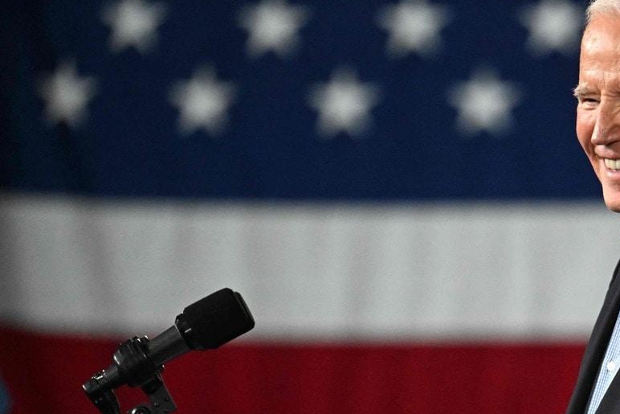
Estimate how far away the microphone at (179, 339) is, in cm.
791.8
